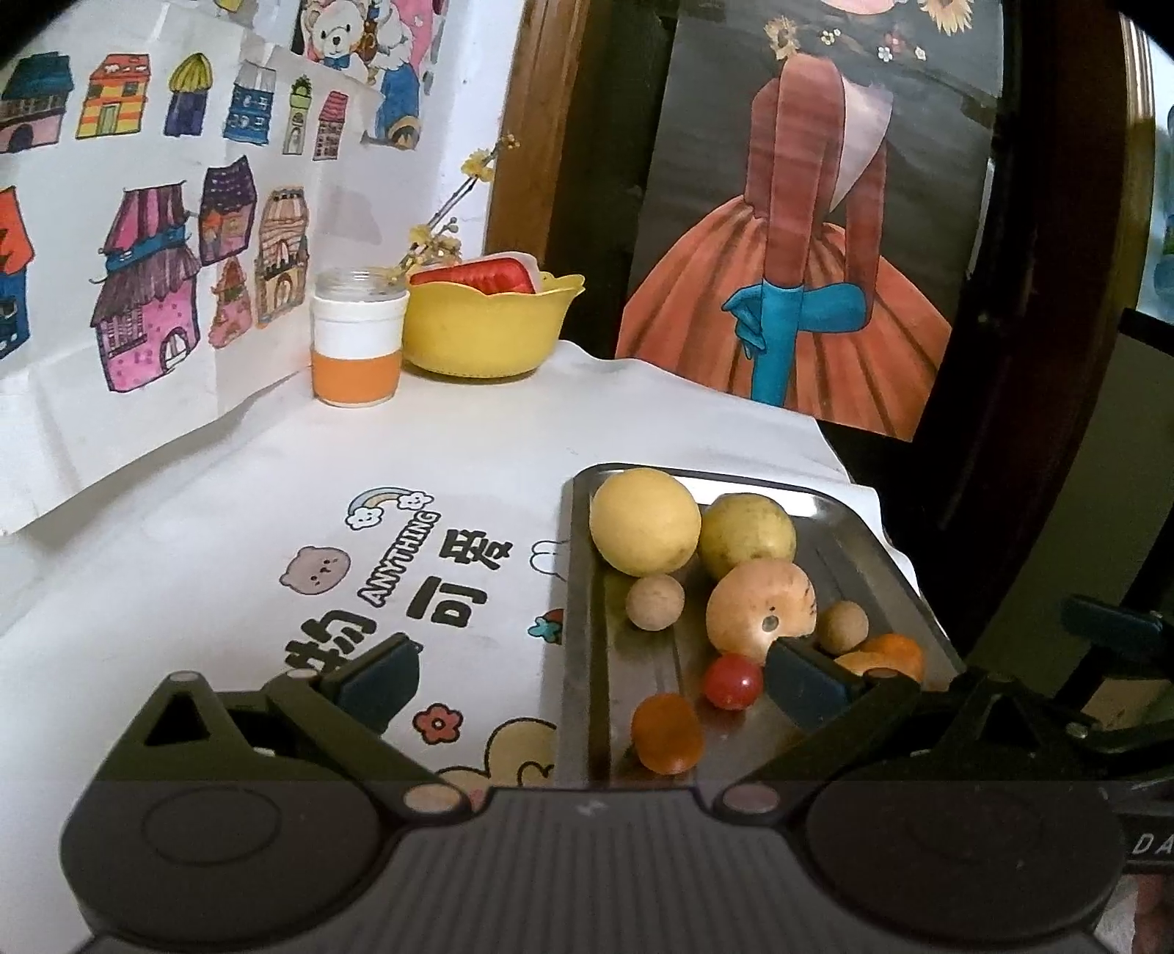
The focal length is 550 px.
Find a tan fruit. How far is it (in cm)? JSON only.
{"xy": [764, 601], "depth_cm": 21.9}
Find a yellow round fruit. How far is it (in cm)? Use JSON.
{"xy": [646, 521], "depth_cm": 26.0}
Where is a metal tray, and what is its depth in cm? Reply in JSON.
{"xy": [617, 664], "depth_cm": 22.7}
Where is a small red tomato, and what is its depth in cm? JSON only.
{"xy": [731, 684], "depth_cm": 20.5}
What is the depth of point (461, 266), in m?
0.473
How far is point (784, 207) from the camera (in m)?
0.724
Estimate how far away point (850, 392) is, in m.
0.869
